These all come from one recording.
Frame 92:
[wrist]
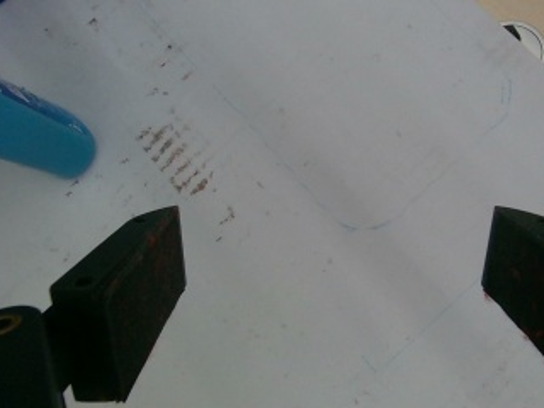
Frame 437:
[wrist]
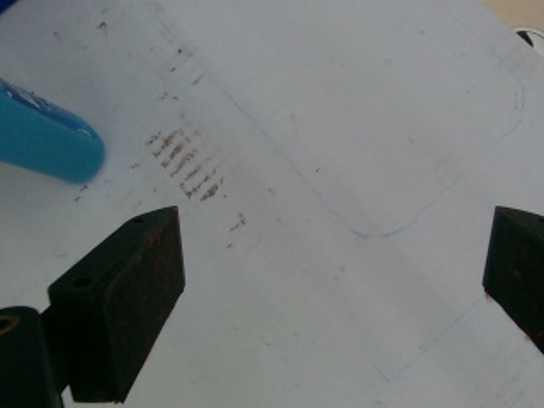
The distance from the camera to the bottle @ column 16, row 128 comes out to 23.5 cm.
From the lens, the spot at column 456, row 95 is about 28.6 cm away.
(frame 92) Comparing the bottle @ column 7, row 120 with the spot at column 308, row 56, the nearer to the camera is the bottle @ column 7, row 120.
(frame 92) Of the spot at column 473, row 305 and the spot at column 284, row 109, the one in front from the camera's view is the spot at column 473, row 305.
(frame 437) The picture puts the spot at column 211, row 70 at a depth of 31.6 cm.
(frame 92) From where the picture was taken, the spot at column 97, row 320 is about 6.5 cm away.
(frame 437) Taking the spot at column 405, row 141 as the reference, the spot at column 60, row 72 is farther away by 4.9 cm.
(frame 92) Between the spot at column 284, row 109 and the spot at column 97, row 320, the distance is 26.1 cm.
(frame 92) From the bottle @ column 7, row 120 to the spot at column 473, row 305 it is 33.8 cm.
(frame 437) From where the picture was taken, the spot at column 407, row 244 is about 27.3 cm away.
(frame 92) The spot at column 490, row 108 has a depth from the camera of 28.2 cm.
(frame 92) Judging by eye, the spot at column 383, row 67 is 29.9 cm from the camera.
